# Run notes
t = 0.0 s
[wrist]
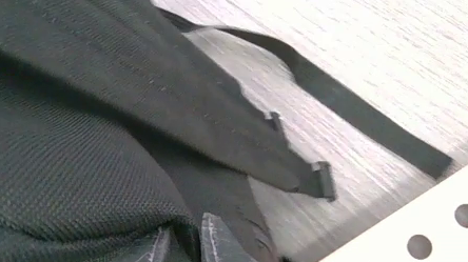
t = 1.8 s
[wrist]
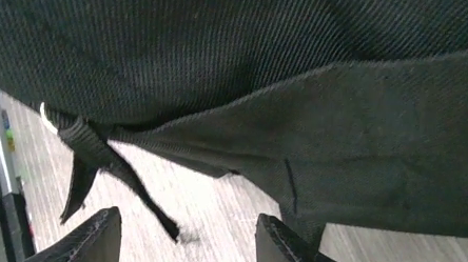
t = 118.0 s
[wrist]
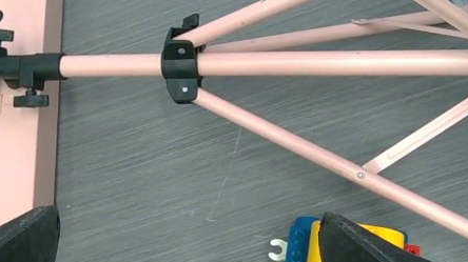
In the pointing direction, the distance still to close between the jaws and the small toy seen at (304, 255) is 3.4 inches.
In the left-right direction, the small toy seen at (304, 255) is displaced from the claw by 3.4 inches right.
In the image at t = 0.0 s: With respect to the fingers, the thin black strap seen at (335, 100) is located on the right.
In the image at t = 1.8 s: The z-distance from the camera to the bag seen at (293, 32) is 4.0 inches.
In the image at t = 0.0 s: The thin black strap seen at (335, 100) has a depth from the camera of 17.1 inches.
